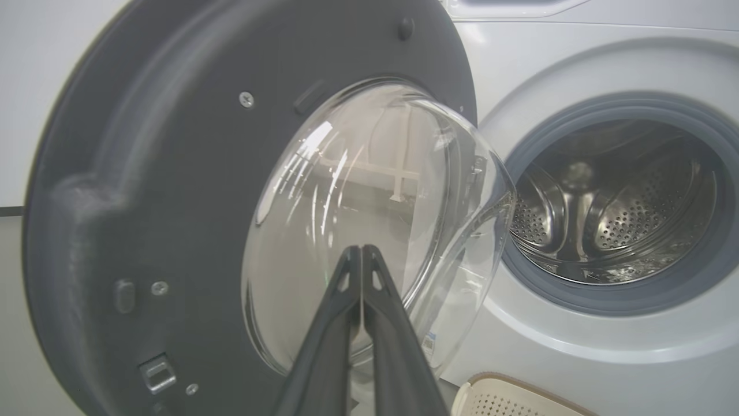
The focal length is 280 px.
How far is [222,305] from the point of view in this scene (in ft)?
0.44

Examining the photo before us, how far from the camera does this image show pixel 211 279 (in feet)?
0.41

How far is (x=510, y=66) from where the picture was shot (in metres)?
0.39

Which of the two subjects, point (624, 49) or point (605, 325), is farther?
point (605, 325)

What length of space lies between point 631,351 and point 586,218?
0.37 metres

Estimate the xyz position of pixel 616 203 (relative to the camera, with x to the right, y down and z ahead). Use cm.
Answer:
(59.1, -5.2, 66.6)

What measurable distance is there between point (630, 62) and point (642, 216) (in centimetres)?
48.2

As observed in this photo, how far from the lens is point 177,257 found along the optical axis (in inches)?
4.51

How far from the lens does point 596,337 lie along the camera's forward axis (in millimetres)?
465

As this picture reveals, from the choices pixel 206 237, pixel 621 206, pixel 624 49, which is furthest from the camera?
pixel 621 206

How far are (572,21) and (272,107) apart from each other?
0.42m

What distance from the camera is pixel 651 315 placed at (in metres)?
0.42

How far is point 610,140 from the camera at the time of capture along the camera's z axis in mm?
613

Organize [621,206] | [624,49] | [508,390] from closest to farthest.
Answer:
[624,49], [508,390], [621,206]

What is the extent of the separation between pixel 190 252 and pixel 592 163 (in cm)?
82.6

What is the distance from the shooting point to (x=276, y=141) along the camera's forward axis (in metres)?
0.14

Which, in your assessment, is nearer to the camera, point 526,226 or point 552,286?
point 552,286

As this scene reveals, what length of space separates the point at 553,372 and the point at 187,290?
60.7cm

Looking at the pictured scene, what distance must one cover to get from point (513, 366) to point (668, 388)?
22.8 cm

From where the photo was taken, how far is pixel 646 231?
25.67 inches

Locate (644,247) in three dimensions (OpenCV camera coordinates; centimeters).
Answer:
(66.0, 5.4, 66.1)

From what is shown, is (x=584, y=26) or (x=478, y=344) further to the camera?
(x=478, y=344)

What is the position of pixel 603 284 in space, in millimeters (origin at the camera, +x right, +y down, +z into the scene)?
(387, 100, 461)
